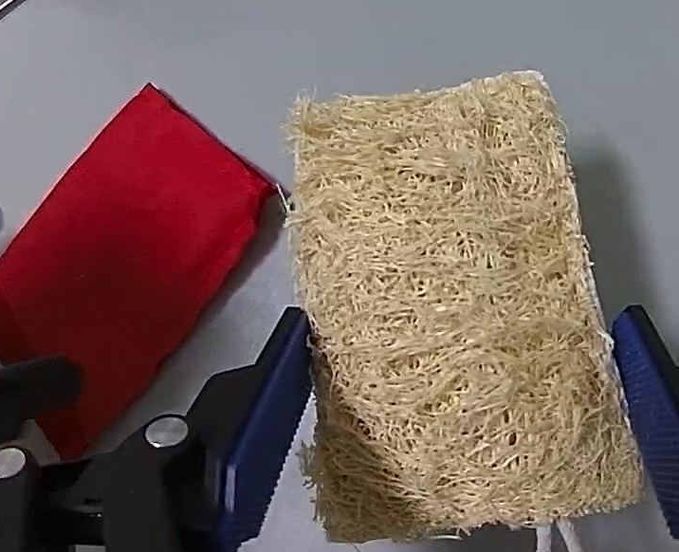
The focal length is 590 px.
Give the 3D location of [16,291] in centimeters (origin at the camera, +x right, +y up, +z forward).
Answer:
(-13.2, -1.2, 21.1)

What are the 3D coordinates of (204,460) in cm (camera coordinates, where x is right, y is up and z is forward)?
(-2.0, -2.7, 8.0)

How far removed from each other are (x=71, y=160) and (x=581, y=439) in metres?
0.230

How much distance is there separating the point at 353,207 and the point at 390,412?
0.140ft

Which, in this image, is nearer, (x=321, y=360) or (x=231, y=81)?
(x=321, y=360)

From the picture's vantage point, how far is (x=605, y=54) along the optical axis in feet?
0.572

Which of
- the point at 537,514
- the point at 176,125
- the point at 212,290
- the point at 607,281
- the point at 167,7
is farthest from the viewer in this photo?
the point at 167,7

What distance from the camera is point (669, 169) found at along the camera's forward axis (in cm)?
15.6

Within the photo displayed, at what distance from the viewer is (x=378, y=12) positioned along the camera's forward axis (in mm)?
210

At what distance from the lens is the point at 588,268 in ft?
0.350

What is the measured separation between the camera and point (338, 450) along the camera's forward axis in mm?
113

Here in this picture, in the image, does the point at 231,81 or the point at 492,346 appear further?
the point at 231,81

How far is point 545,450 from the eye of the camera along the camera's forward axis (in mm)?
98

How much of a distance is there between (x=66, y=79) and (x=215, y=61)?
0.094 meters

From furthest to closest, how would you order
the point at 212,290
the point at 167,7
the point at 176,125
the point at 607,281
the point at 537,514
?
1. the point at 167,7
2. the point at 176,125
3. the point at 212,290
4. the point at 607,281
5. the point at 537,514

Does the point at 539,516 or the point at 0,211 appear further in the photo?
the point at 0,211

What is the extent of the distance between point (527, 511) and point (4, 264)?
0.215 metres

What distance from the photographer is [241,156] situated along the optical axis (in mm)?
207

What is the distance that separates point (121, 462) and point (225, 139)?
158 mm

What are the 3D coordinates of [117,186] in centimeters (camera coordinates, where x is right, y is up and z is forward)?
(-8.8, 3.1, 21.6)

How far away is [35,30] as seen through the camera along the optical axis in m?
0.290

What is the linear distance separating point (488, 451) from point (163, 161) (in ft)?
0.529

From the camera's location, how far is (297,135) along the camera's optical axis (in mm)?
135
